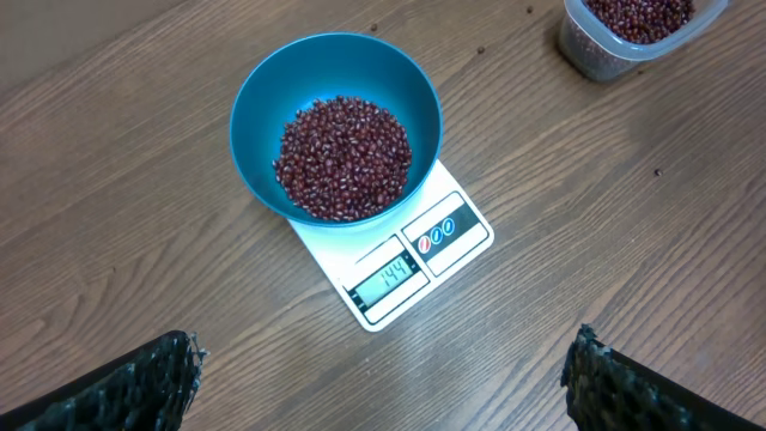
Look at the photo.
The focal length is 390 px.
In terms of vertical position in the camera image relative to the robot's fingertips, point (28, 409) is further down.
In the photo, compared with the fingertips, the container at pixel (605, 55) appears higher.
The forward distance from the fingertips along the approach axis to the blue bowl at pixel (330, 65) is 12 inches.
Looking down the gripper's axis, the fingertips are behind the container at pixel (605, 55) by 13 inches.
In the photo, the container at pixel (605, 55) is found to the right of the gripper.
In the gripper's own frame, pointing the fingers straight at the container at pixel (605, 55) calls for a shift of 9 inches to the right and 2 inches up.
